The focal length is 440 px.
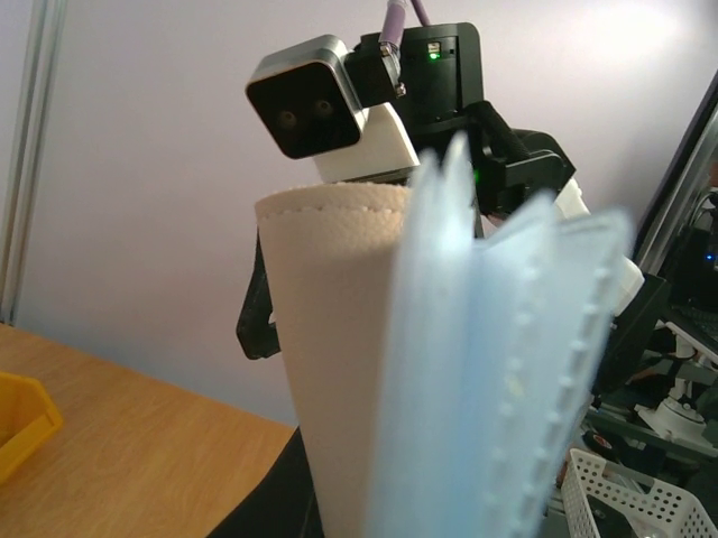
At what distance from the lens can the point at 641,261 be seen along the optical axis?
2.215ft

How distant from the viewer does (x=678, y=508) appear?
2.483ft

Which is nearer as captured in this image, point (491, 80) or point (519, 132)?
point (519, 132)

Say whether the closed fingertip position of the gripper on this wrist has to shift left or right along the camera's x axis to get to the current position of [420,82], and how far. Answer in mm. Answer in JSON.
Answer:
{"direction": "right", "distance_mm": 36}

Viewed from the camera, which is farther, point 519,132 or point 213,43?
point 213,43

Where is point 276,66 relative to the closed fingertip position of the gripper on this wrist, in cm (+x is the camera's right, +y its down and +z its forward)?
(-3.3, -11.6, 8.5)

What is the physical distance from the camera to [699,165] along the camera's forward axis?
0.647 meters

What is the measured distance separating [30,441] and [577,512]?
0.781 meters

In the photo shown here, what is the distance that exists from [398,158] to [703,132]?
671 mm

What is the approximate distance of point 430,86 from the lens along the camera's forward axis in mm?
253

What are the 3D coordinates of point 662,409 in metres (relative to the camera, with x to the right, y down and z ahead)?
(0.854, 0.401, 1.210)

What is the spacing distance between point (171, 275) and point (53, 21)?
1.419ft

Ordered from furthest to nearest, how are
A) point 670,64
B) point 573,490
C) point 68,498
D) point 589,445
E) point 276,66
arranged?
point 589,445 > point 573,490 > point 670,64 > point 68,498 > point 276,66

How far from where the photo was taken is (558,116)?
662 mm

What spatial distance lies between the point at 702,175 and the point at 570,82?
9.53 inches

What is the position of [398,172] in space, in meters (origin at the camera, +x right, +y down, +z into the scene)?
(0.021, -0.045, 0.212)

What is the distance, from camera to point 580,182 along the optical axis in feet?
2.234

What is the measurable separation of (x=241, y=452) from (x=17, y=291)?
0.518 meters

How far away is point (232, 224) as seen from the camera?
735mm

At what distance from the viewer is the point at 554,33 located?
0.638 metres

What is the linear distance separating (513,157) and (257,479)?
21.94 inches

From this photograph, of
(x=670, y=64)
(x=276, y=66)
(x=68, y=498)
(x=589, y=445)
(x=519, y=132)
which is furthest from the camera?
(x=589, y=445)

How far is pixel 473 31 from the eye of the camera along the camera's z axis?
0.870ft

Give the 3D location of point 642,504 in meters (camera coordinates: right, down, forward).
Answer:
(0.509, 0.425, 0.773)

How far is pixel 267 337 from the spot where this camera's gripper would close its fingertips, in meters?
0.085

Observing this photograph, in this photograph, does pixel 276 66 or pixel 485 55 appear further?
pixel 485 55

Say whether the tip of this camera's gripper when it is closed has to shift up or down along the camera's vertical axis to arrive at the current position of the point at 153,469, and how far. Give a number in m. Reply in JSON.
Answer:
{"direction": "down", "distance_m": 0.234}
